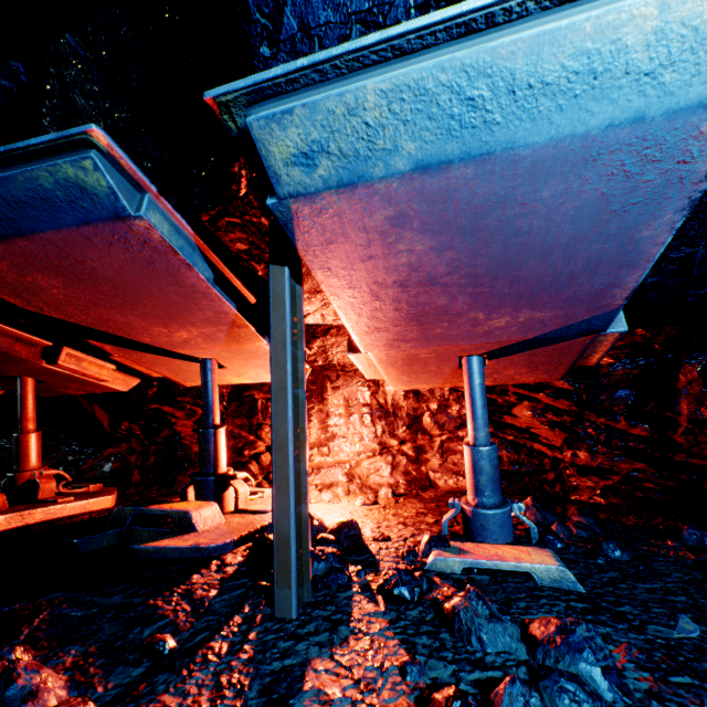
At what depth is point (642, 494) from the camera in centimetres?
391

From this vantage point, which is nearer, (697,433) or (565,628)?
(565,628)

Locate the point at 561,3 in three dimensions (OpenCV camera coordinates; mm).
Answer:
(580, -974, 985)

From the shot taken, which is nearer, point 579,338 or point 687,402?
point 579,338

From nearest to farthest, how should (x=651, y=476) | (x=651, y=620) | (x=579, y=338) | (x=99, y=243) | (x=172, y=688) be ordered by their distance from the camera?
1. (x=172, y=688)
2. (x=651, y=620)
3. (x=99, y=243)
4. (x=579, y=338)
5. (x=651, y=476)

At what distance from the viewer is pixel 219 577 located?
2.12 meters

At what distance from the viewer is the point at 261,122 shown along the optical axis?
1.28m

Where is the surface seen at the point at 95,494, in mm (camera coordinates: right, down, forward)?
(-3389, 1851, 4645)

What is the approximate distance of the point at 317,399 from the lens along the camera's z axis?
5.51m

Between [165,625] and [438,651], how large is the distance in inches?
50.3

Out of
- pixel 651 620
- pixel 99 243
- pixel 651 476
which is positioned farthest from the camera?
pixel 651 476

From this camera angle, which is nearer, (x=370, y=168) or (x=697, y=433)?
(x=370, y=168)

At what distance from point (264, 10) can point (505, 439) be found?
499 centimetres

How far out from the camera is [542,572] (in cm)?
201

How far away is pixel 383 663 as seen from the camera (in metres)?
1.38

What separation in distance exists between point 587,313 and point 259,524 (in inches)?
113

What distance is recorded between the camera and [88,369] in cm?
427

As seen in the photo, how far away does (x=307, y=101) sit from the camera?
122 centimetres

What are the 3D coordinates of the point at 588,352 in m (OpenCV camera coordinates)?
(1.80, 0.00, 2.72)

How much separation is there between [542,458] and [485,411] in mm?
2523

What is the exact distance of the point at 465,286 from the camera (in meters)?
1.96

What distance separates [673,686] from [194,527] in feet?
9.21

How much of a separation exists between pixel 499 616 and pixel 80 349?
729 centimetres
